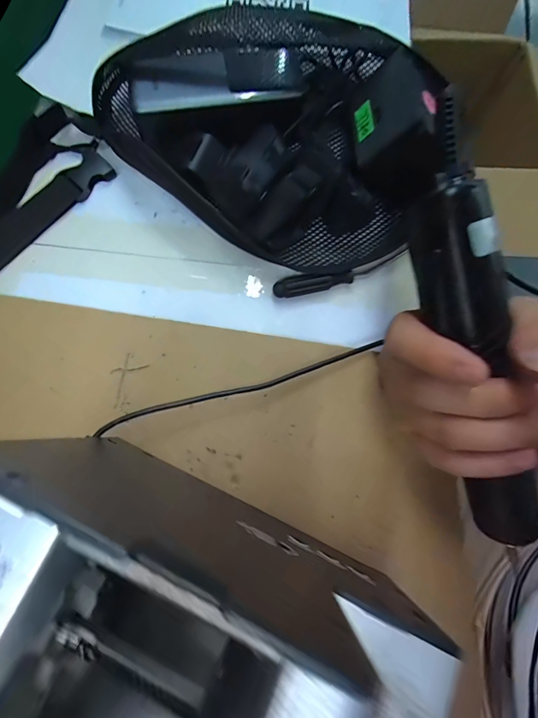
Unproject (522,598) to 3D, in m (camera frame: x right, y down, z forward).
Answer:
(0.204, 0.192, 0.315)

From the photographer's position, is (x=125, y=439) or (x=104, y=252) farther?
(x=104, y=252)

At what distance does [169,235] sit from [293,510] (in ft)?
0.70

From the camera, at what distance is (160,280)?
0.25 metres

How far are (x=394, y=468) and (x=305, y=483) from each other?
58mm

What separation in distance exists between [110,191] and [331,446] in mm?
259

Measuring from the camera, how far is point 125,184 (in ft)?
0.88

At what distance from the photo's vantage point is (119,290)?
24.9 centimetres

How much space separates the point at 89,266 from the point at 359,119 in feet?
0.74

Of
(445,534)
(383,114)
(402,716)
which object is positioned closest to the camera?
(402,716)

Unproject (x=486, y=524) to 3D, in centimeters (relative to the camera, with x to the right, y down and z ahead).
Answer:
(12.5, 9.4, 21.8)

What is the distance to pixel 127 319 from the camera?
0.795 ft

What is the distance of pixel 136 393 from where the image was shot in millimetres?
235

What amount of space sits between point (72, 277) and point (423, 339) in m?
0.24

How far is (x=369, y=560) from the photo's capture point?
221 millimetres

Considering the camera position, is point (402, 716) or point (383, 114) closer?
point (402, 716)

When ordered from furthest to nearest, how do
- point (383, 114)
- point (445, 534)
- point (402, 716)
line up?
point (445, 534), point (383, 114), point (402, 716)

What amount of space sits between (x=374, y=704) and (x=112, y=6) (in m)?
0.54

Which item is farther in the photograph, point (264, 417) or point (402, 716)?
point (264, 417)

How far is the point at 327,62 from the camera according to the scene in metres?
0.27

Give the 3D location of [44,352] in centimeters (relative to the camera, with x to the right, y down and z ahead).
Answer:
(-15.6, -0.5, 23.2)

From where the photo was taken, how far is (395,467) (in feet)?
0.77

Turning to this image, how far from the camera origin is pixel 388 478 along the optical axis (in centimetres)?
23.4
